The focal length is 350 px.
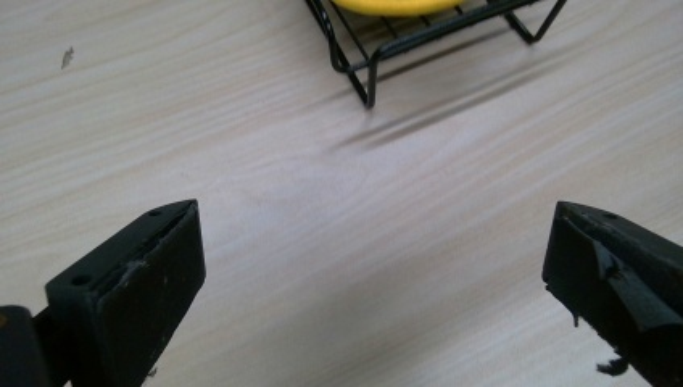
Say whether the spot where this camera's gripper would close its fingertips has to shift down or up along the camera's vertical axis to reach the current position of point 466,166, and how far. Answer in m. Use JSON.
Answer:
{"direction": "up", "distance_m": 0.021}

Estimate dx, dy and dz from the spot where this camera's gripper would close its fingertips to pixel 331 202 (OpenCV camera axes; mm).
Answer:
(-15, -3, 59)

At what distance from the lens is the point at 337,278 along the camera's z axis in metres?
0.159

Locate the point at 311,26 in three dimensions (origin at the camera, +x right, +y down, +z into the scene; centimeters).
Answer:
(-1.8, -10.3, 21.4)

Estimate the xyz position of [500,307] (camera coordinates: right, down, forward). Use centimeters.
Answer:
(6.9, 5.0, 15.3)

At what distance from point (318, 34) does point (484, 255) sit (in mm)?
157

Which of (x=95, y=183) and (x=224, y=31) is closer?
(x=95, y=183)

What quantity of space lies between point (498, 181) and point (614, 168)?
6.0cm

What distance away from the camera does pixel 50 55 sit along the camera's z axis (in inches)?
8.36

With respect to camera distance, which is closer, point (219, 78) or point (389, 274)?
point (389, 274)

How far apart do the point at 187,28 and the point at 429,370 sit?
232 millimetres

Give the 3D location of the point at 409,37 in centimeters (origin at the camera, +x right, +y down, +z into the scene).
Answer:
(3.0, -6.8, 15.2)

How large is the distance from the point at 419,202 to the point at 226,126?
0.110m

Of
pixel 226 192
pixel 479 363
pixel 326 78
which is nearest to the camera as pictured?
pixel 479 363

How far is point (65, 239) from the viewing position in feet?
0.557

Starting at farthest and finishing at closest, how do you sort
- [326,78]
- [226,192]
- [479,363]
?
[326,78]
[226,192]
[479,363]

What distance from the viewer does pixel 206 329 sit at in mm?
153

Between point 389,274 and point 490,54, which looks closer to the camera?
point 389,274

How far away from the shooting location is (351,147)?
183mm

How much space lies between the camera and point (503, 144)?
7.14 inches

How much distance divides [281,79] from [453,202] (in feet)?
0.384

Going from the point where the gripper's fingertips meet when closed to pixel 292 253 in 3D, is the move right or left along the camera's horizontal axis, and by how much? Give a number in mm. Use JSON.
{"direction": "left", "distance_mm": 33}

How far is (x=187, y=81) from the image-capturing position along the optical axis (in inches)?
7.95

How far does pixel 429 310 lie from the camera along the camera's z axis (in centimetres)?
15.3

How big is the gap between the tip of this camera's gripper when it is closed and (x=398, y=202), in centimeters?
6.1

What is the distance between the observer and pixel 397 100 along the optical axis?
19.3 cm

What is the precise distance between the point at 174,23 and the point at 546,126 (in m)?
0.229
